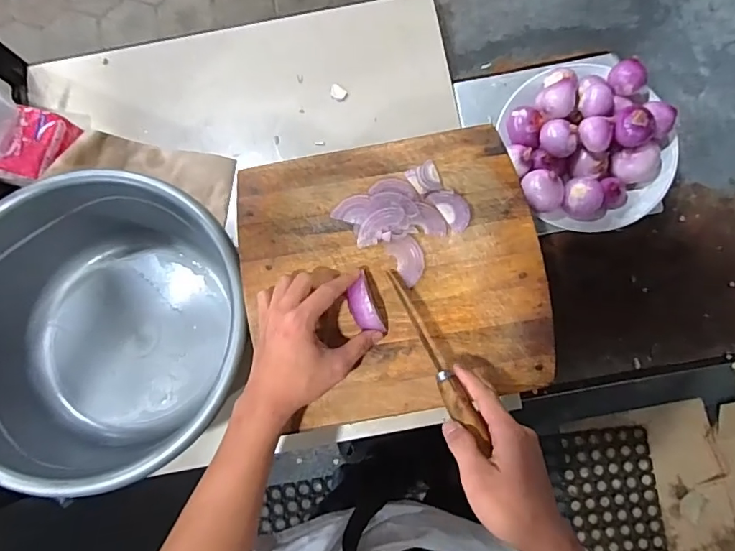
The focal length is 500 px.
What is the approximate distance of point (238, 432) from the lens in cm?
42.7

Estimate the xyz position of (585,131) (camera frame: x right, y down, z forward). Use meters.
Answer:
(0.262, -0.173, 0.590)

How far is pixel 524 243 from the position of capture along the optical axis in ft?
1.649

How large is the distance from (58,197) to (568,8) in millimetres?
717

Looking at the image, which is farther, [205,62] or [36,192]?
[205,62]

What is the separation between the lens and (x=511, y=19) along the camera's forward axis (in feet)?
2.356

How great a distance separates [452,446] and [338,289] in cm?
17.3

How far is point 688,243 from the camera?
65.1cm

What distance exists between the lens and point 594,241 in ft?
2.145

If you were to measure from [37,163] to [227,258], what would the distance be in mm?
320

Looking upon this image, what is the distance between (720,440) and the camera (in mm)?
1351

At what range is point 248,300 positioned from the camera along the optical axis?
51.5 cm

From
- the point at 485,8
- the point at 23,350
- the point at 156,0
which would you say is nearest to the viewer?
the point at 23,350

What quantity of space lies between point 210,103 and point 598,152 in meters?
0.532

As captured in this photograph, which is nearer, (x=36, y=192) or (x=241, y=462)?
(x=241, y=462)

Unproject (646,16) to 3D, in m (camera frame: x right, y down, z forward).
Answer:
(0.399, -0.368, 0.703)

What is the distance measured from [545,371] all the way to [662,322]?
0.861 feet

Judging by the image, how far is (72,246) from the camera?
64.3 cm

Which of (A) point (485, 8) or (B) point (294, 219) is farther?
(A) point (485, 8)

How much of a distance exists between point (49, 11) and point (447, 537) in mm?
2193

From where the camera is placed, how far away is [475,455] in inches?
15.24

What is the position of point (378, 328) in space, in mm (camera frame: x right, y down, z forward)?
(12, 52, 484)

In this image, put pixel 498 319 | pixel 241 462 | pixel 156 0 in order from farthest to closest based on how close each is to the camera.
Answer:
pixel 156 0, pixel 498 319, pixel 241 462
